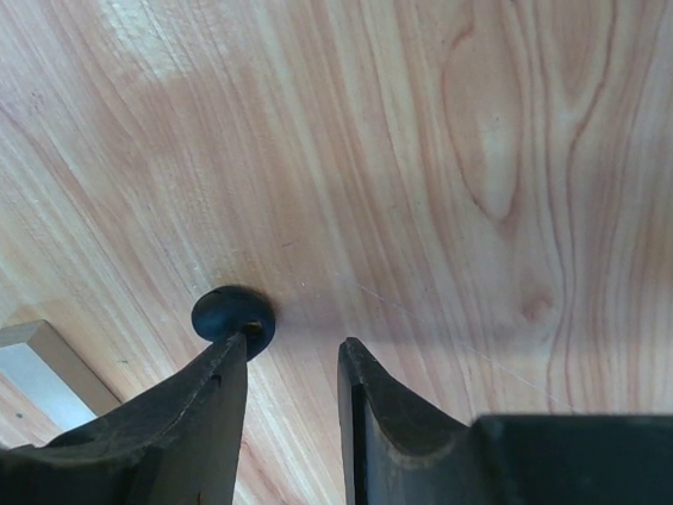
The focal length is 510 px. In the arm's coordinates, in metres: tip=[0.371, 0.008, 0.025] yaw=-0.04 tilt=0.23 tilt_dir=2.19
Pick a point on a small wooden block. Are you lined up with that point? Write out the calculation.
Small wooden block: at (30, 354)
Where the gripper would land: (296, 320)
Offset right in the image ≈ -0.093 m
Offset up in the image ≈ -0.021 m
Image right, in the arm's axes = (cos(yaw), sin(yaw)) = (cos(-0.04), sin(-0.04)) = (0.999, -0.040)
Image up, in the arm's axes = (-sin(yaw), cos(yaw)) = (0.040, 0.999)
Move = offset right × image right + offset up × image up = -0.093 × (0.999, -0.040) + (-0.021) × (0.040, 0.999) = (-0.094, -0.017) m
Goal = tip + move = (0.371, 0.008) + (-0.094, -0.017) = (0.277, -0.009) m
Distance to move = √((-0.094)² + (-0.017)²) = 0.096 m
Lined up (within 0.02 m)? 0.096 ≥ 0.02, so no
